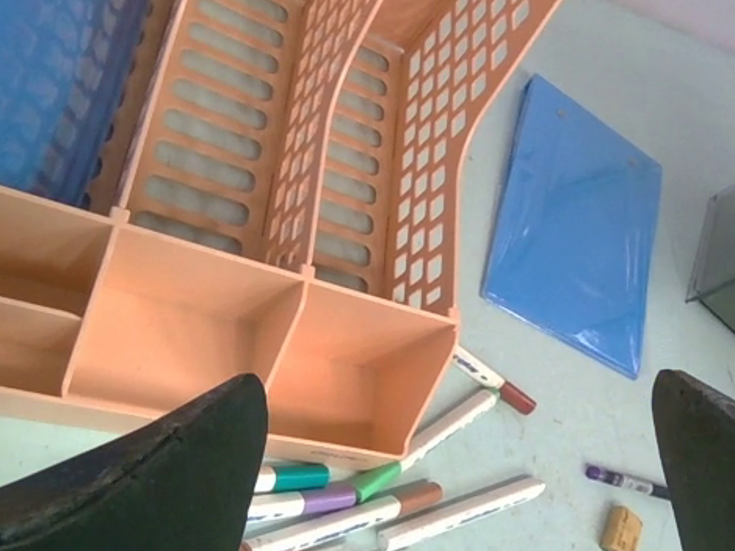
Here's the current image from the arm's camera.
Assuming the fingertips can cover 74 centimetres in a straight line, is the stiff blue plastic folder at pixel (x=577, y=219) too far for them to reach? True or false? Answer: false
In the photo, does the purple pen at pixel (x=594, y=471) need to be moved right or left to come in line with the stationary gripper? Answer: left
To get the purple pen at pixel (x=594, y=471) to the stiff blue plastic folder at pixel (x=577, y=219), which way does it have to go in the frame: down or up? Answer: up
